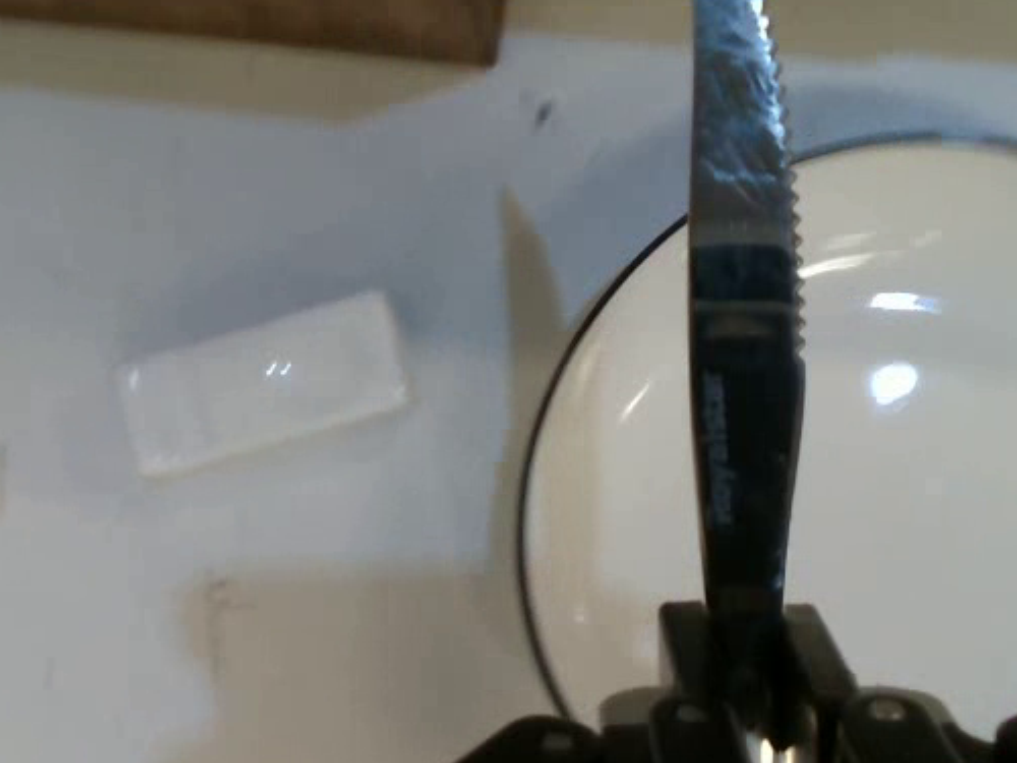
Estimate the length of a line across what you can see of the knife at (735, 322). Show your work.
True span ≈ 1.4 cm
Edge pixels: (689, 323), (799, 321)
Apparent span = sqrt((799 - 689)^2 + (323 - 321)^2) = 110 px
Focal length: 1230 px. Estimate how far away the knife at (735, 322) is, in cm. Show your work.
Depth = focal length * true span / apparent span = 1230 * 1.4 / 110 = 15.7 cm
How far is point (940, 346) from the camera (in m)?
0.317
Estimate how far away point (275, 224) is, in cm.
33.1
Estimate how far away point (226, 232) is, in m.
0.332
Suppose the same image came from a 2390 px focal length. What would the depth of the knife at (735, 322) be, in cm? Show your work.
Depth = focal length * true span / apparent span = 2390 * 1.4 / 110 = 30.4 cm
